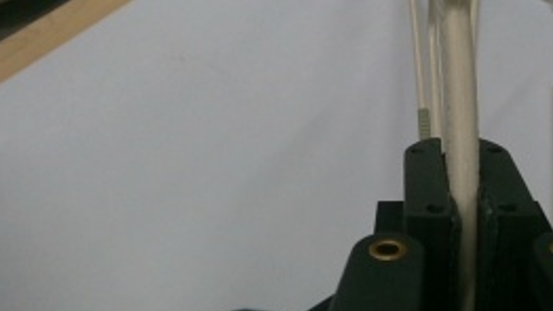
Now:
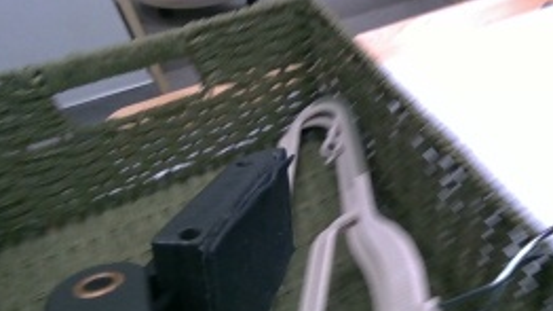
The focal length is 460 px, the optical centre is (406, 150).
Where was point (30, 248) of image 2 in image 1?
out of view
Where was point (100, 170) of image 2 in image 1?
out of view
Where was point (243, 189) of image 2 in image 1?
on the gripper
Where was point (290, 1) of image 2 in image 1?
out of view
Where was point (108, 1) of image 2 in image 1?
out of view
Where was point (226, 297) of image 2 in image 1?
on the gripper
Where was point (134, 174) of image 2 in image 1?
out of view
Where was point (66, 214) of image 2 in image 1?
out of view
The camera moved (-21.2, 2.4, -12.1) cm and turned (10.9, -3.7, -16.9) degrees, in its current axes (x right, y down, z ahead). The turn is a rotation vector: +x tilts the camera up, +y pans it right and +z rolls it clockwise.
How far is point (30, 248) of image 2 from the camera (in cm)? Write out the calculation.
Match in image 1: out of view, so can't triangulate
Estimated depth ~ 30.8 cm
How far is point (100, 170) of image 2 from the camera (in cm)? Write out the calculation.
Match in image 1: out of view, so can't triangulate
Estimated depth ~ 31.9 cm
